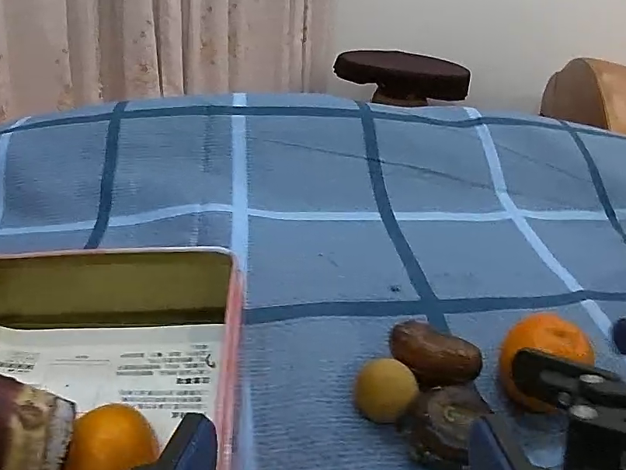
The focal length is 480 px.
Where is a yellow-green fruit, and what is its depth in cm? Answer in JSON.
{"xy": [384, 392], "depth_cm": 18.4}
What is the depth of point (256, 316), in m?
0.24
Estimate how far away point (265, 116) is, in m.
0.36
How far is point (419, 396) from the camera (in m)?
0.18
